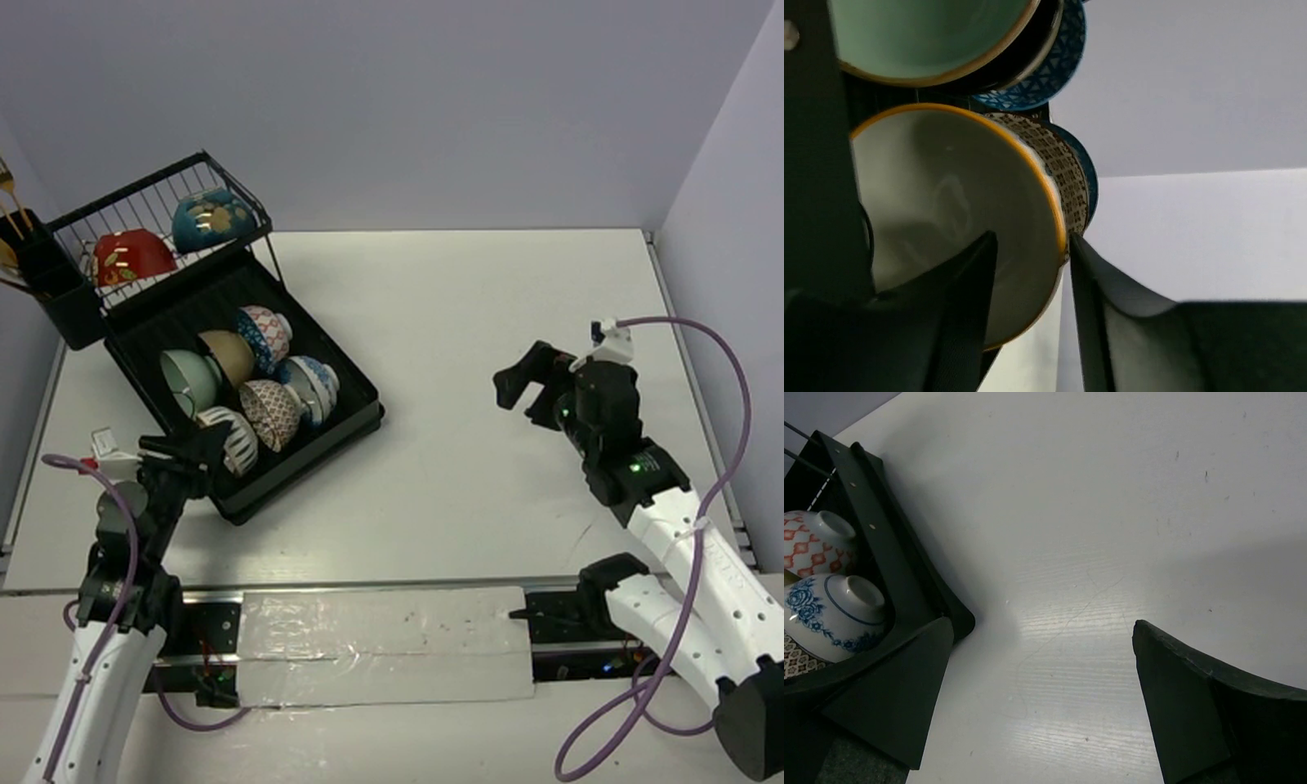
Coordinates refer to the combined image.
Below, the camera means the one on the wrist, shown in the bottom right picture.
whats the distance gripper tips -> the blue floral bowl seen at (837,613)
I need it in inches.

Around 10.8 inches.

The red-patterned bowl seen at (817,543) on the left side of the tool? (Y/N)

Y.

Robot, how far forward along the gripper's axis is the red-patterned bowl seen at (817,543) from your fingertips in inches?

Around 8.0 inches.

